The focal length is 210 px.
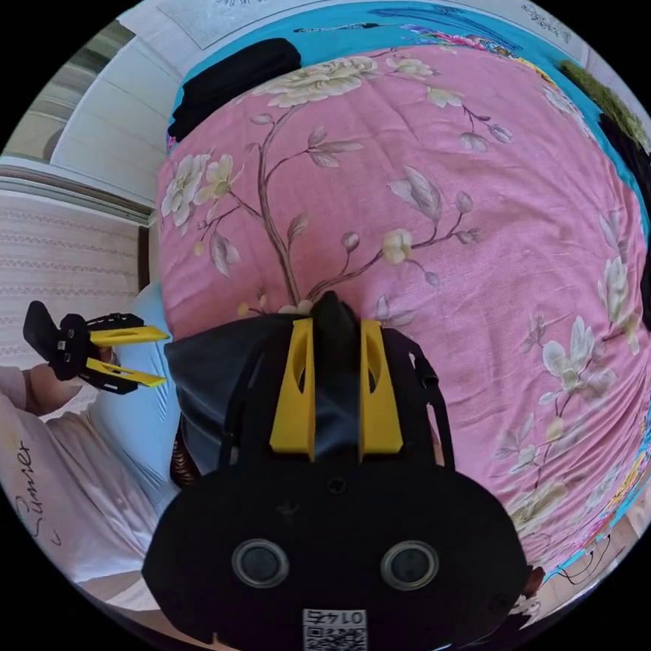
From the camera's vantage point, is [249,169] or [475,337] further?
[249,169]

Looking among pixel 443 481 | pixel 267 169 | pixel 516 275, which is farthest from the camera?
pixel 267 169

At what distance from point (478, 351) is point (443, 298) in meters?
0.06

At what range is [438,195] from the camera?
135 mm

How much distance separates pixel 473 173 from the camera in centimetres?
12.3

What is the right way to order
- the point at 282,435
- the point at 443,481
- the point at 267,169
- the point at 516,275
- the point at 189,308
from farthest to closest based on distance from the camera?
the point at 189,308
the point at 267,169
the point at 516,275
the point at 282,435
the point at 443,481

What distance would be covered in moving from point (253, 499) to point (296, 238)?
174 millimetres

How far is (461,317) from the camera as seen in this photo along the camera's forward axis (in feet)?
0.46

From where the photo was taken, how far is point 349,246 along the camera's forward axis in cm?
15.7

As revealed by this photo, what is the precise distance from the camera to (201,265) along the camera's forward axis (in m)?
0.20

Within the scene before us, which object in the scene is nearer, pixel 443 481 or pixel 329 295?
pixel 443 481

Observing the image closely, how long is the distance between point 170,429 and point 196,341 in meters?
0.27

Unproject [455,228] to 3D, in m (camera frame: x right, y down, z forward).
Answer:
(0.102, -0.077, 0.134)

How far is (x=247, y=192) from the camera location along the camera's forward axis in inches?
6.97

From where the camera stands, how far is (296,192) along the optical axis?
16.4cm

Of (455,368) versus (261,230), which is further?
(261,230)

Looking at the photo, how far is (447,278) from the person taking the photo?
0.14 m

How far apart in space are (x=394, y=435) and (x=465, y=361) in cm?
12.3

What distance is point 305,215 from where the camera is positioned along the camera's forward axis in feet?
0.54

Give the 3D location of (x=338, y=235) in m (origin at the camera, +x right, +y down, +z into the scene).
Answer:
(0.010, -0.072, 0.159)

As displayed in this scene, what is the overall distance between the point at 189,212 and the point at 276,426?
0.27m

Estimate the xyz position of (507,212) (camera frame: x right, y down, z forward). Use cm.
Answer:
(15.5, -9.7, 11.8)

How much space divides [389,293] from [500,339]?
104 mm
